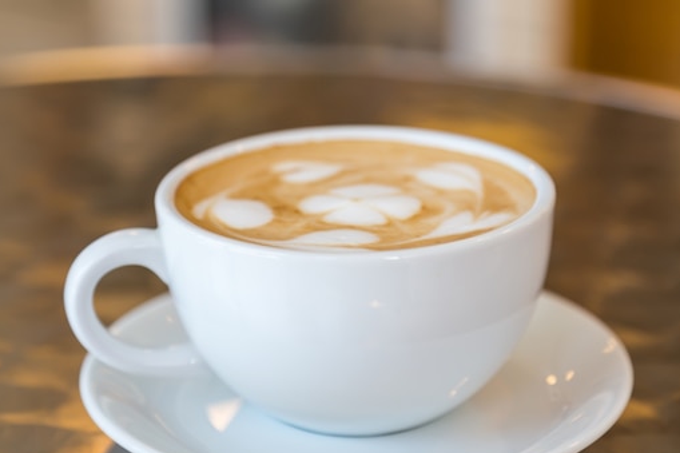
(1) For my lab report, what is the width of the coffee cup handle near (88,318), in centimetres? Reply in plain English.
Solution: The physical width of the coffee cup handle near (88,318) comes out to 2.9 centimetres.
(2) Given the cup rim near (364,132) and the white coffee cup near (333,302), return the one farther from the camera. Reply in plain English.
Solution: Between the cup rim near (364,132) and the white coffee cup near (333,302), the one lying at greater depth is the cup rim.
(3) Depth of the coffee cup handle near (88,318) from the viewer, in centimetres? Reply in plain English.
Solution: The z-distance from the camera to the coffee cup handle near (88,318) is 45.8 centimetres.
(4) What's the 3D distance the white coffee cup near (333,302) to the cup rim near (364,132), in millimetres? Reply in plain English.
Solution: As the crow flies, the white coffee cup near (333,302) to the cup rim near (364,132) is 112 millimetres.
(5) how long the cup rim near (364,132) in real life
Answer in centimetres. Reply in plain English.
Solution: The real-world length of the cup rim near (364,132) comes to approximately 12.0 centimetres.
